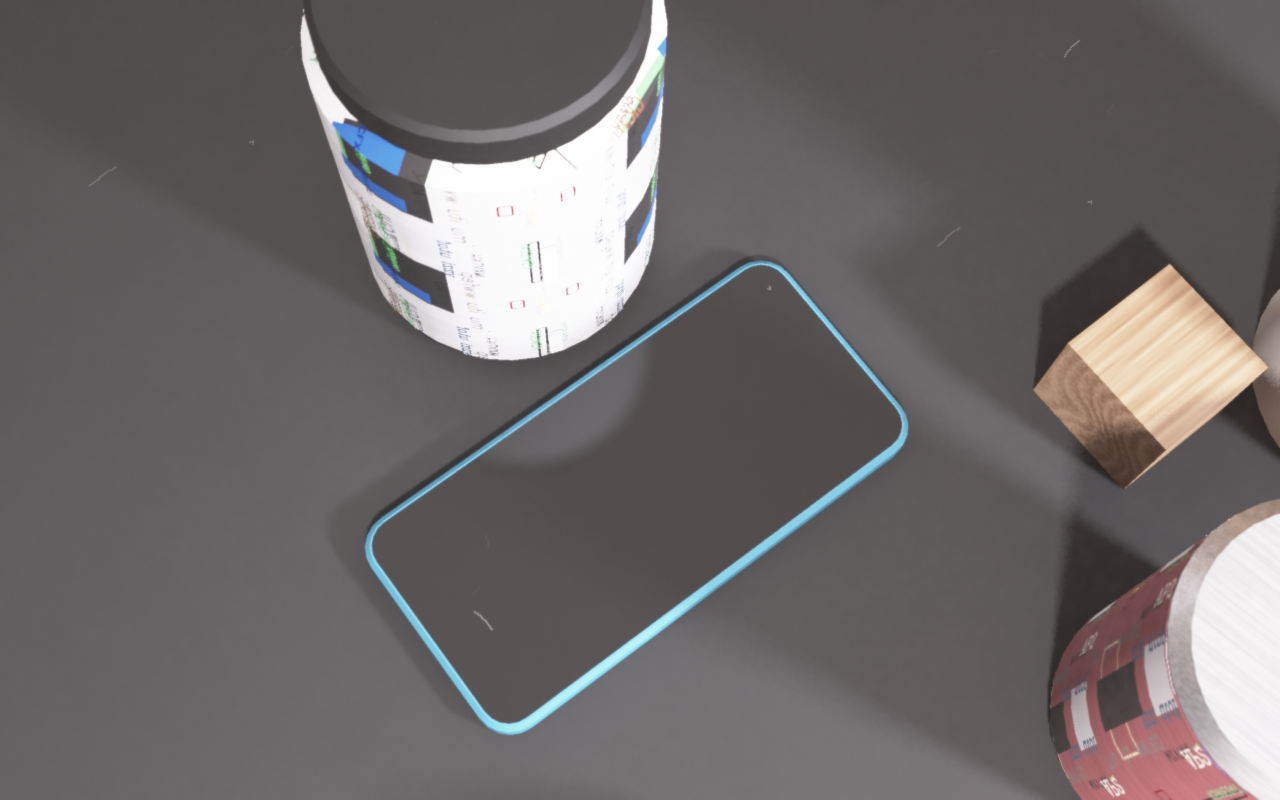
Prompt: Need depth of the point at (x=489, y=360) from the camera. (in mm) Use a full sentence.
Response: From the viewpoint of this photo, the point at (x=489, y=360) is 495 millimetres away.

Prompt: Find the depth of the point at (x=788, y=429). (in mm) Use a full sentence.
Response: The z-distance from the camera to the point at (x=788, y=429) is 481 millimetres.

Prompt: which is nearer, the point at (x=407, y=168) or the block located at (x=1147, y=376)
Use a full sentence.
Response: Looking at the point at (x=407, y=168) and the block located at (x=1147, y=376), what sits nearer the lens is the point at (x=407, y=168).

